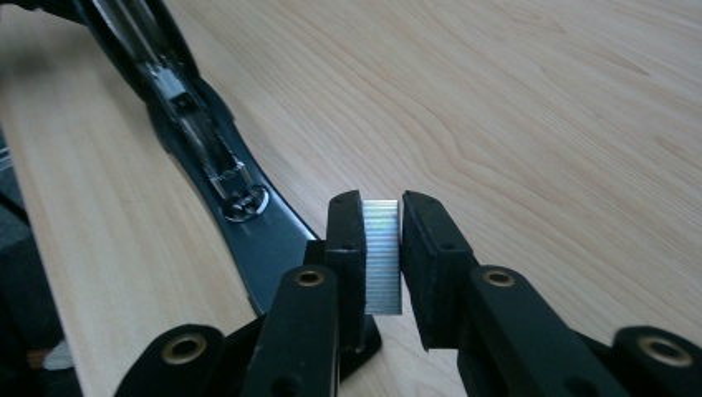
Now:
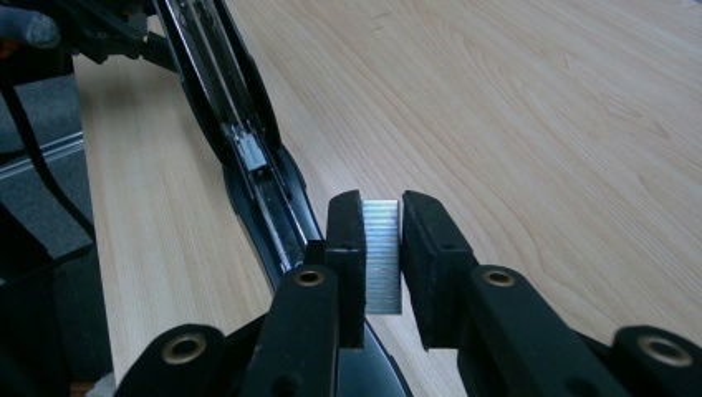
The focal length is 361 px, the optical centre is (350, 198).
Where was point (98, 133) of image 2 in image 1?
[12, 101]
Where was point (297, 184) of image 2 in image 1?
[222, 113]
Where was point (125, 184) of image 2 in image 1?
[48, 144]
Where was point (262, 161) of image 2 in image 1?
[181, 89]
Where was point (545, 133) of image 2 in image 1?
[456, 42]
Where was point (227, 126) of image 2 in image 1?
[143, 64]
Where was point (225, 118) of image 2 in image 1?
[141, 58]
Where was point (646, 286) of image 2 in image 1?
[551, 153]
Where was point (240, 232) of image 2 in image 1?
[173, 168]
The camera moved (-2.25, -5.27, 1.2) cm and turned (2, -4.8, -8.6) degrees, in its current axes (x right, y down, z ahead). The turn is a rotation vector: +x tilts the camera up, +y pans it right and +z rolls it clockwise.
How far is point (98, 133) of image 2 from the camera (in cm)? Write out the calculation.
In image 1: (12, 101)
Lens distortion: small
Corrected for the turn = (12, 101) rotated by (-2, 4.8, 8.6) degrees = (83, 77)
Shift in y = 77 − 133 = -56 px
Pixels from centre = 77 − 198 = -121 px
Depth = (focal length × move down − pixels from centre × move ahead) ÷ shift = (361 × (-5.27) − (-121) × 1.2) ÷ (-56) = (-1902.47 − (-145.2)) ÷ (-56) = -1757.27 ÷ (-56) = 31.4 cm
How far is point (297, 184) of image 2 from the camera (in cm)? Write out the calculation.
In image 1: (222, 113)
Lens distortion: small
Corrected for the turn = (222, 113) rotated by (-2, 4.8, 8.6) degrees = (269, 113)
Shift in y = 113 − 184 = -71 px
Pixels from centre = 113 − 198 = -85 px
Depth = (focal length × move down − pixels from centre × move ahead) ÷ shift = (361 × (-5.27) − (-85) × 1.2) ÷ (-71) = (-1902.47 − (-102)) ÷ (-71) = -1800.47 ÷ (-71) = 25.4 cm
